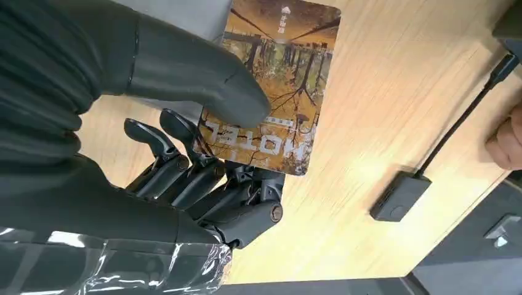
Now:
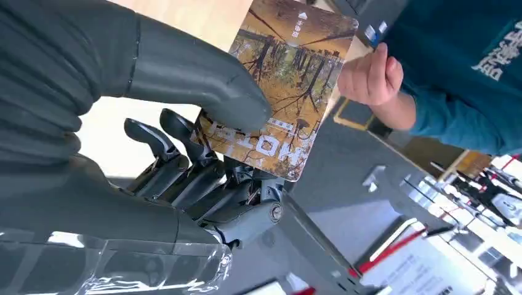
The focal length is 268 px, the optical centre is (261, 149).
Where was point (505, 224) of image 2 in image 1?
out of view
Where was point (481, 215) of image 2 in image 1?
out of view
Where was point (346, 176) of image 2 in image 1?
[462, 227]
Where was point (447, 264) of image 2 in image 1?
out of view
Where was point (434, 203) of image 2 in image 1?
out of view
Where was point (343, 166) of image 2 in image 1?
hidden
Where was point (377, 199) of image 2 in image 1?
[509, 258]
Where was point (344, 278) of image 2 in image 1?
out of view
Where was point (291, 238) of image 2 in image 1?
out of view
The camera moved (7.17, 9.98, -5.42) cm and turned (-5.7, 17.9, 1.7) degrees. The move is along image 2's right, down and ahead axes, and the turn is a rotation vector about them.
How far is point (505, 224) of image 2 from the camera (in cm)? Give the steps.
Match in image 1: out of view, so can't triangulate
Depth ≈ 314.5 cm
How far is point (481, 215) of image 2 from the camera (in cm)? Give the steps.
Match in image 1: out of view, so can't triangulate
Depth ≈ 345.1 cm
